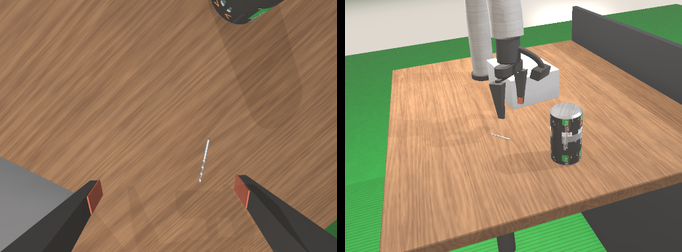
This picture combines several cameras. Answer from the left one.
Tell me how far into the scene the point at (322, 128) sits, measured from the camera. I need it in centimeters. 18.5cm
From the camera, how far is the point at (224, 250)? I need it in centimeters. 21.3cm
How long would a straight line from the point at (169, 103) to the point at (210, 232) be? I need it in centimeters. 19.8cm
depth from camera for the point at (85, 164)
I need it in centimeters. 14.5cm
